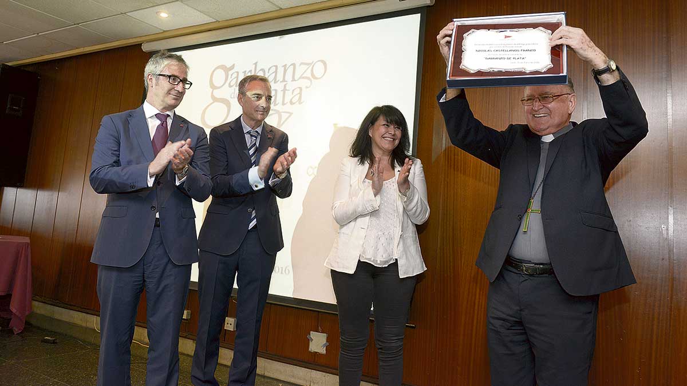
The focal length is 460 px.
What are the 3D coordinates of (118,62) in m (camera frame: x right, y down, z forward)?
(-2.26, -1.32, 4.64)

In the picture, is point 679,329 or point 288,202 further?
point 288,202

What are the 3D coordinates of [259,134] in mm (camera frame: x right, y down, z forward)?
(-477, -335, 2621)

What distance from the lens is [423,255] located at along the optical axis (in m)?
2.92

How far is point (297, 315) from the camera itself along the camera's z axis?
10.7 ft

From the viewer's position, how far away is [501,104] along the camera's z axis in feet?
9.29

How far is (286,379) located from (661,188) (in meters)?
2.56

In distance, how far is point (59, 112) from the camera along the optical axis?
511 centimetres

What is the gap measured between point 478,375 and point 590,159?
1501 millimetres

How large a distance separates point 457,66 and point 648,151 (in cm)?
142

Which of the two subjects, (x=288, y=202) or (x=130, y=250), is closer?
(x=130, y=250)

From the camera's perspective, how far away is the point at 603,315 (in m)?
2.41

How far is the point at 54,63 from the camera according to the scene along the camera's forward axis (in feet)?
17.3

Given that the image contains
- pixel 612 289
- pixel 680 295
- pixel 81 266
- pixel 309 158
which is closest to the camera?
pixel 612 289

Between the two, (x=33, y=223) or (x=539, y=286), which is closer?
(x=539, y=286)

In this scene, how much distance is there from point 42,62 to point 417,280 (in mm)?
5138

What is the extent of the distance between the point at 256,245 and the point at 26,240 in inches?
112

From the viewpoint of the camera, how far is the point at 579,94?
262 cm

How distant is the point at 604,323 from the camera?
2406mm

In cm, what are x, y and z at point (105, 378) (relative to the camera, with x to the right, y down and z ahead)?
(-97, 75, 187)

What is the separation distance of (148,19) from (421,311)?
3321mm

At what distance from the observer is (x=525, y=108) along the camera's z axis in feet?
6.26

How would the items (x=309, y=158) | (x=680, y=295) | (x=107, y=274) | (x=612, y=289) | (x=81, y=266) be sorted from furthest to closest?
1. (x=81, y=266)
2. (x=309, y=158)
3. (x=680, y=295)
4. (x=107, y=274)
5. (x=612, y=289)
